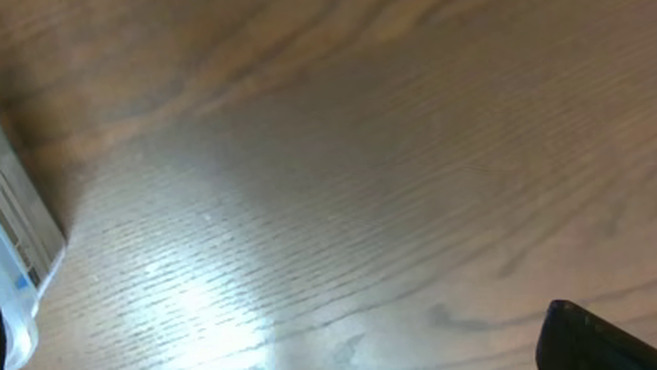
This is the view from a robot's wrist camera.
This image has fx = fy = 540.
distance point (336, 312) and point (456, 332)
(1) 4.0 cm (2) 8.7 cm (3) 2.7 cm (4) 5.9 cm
(2)

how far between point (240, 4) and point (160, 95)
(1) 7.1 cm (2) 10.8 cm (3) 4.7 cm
(1)

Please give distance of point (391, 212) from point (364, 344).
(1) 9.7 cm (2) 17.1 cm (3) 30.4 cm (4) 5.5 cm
(1)

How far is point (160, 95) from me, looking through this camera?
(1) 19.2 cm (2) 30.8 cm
(2)

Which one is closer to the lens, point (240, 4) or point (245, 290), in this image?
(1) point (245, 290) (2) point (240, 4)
(2)

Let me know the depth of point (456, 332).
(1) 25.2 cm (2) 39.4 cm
(2)

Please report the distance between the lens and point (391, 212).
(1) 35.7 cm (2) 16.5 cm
(1)

